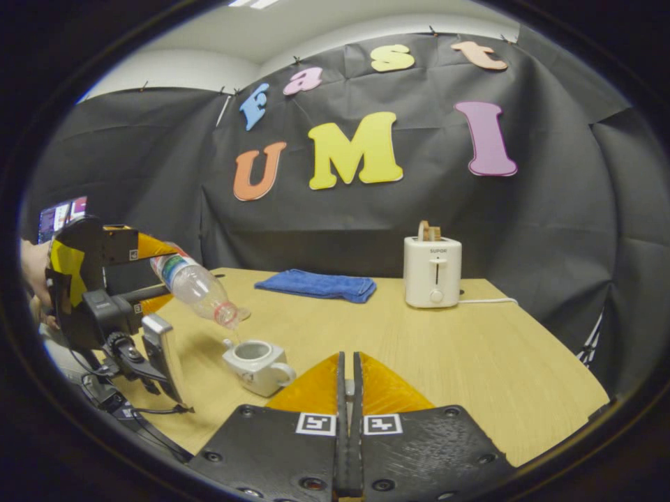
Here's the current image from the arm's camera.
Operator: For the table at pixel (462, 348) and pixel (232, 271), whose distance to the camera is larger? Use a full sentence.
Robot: Of the two, the table at pixel (462, 348) and pixel (232, 271), the farther is pixel (232, 271).
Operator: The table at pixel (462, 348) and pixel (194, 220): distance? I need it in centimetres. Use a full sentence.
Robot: Going straight from the table at pixel (462, 348) to pixel (194, 220) covers 143.5 cm.
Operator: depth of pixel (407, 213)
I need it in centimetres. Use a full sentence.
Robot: Relative to the camera, pixel (407, 213) sits at a depth of 64.5 cm.
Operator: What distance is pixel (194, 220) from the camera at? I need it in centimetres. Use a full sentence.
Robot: Relative to the camera, pixel (194, 220) sits at a depth of 115.1 cm.
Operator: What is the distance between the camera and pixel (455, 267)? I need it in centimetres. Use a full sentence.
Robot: In this image, the depth of pixel (455, 267) is roughly 41.4 cm.
